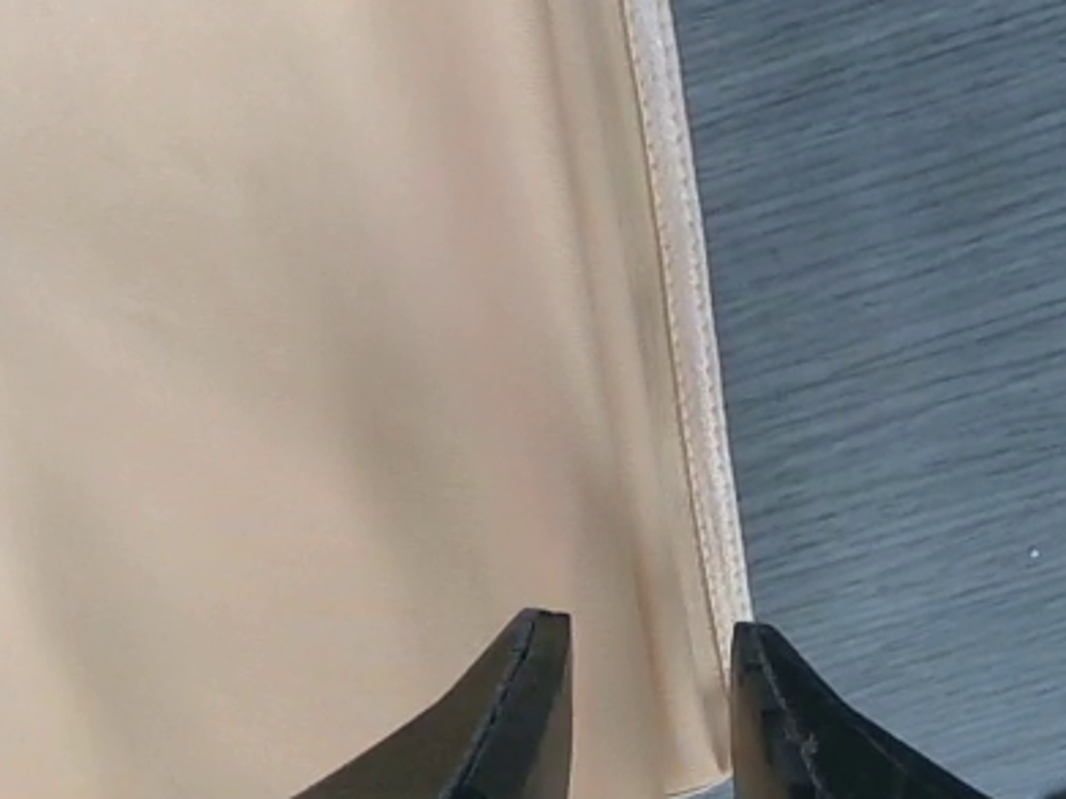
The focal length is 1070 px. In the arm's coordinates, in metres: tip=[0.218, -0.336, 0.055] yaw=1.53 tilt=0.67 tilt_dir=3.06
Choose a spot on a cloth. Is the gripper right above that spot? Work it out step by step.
Cloth: at (252, 309)
Spot straight below the gripper: (641, 572)
Offset right in the picture ≈ -0.065 m
Offset up in the picture ≈ 0.046 m
Picture right, in the arm's axes = (cos(yaw), sin(yaw)) = (cos(1.53), sin(1.53)) = (0.041, 0.999)
Picture up, in the arm's axes = (-sin(yaw), cos(yaw)) = (-0.999, 0.041)
Move = offset right × picture right + offset up × picture up = -0.065 × (0.041, 0.999) + 0.046 × (-0.999, 0.041) = (-0.049, -0.063) m
Goal = tip + move = (0.218, -0.336) + (-0.049, -0.063) = (0.169, -0.399) m
Length of the move = √((-0.049)² + (-0.063)²) = 0.080 m
Lined up (within 0.02 m)? 0.080 ≥ 0.02, so no
